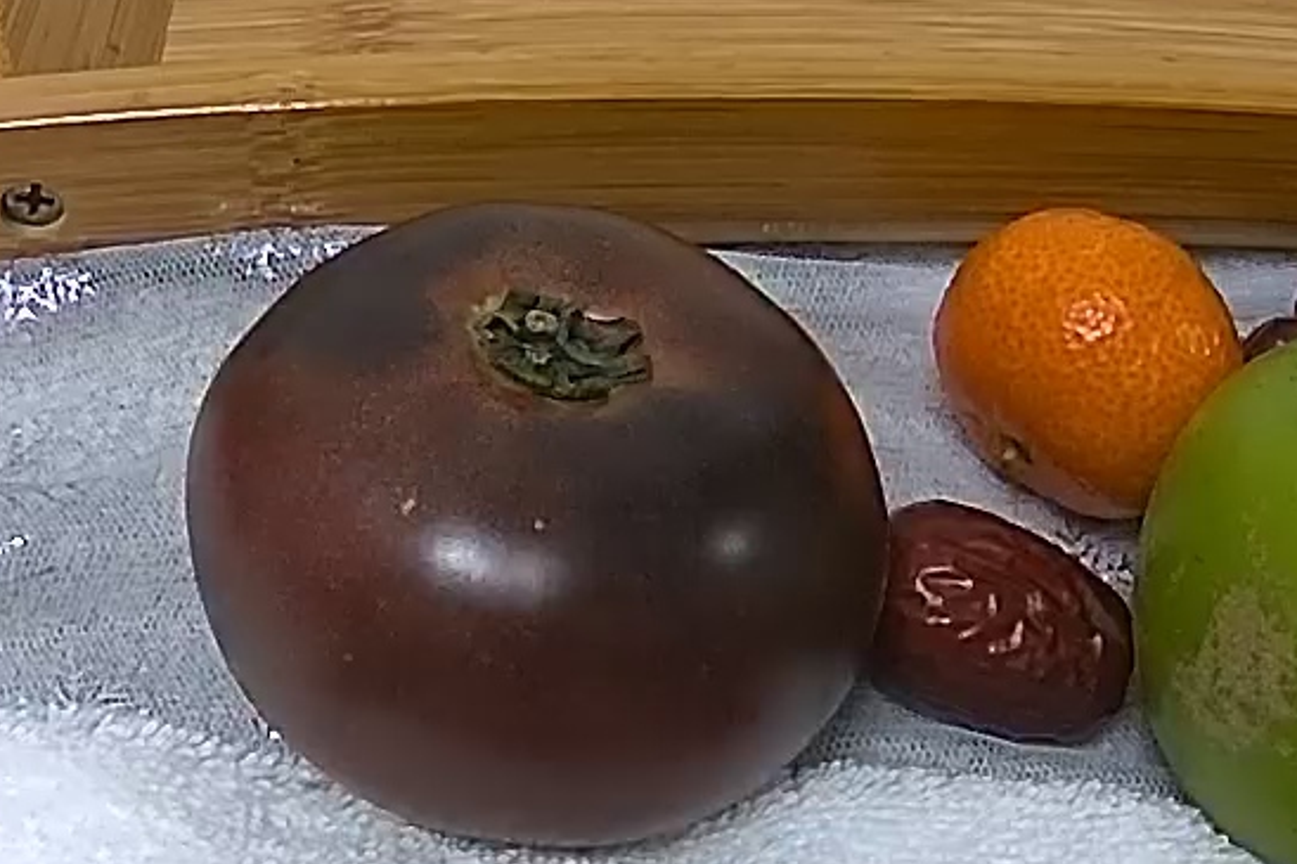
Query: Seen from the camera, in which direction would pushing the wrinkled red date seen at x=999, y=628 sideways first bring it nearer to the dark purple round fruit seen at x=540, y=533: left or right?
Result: left
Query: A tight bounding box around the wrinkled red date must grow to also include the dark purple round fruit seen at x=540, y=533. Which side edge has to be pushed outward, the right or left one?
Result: left
